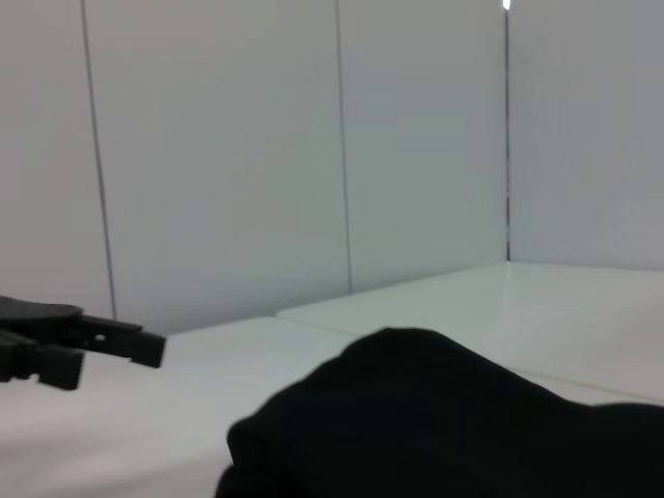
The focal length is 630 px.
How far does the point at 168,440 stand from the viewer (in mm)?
488

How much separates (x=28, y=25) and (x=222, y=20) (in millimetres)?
261

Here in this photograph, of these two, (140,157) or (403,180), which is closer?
(140,157)

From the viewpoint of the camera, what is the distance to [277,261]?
1.005m

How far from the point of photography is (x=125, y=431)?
0.514 m

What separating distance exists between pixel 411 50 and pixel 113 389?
79.1 cm

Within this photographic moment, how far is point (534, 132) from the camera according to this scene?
4.087 ft

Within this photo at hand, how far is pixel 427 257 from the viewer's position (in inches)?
47.61

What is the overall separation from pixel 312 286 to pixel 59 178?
0.428 m

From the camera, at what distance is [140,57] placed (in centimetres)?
84.4

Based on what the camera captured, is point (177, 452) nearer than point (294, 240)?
Yes

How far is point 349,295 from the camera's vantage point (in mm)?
1103

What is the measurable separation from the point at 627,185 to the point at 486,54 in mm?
369

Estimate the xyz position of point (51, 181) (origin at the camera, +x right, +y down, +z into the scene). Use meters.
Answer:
(-0.359, -0.087, 0.792)

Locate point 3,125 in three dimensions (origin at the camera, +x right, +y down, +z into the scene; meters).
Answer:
(-0.398, -0.149, 0.753)

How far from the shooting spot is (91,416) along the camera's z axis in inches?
21.74

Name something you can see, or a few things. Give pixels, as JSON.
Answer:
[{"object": "shirt", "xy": [447, 425]}]
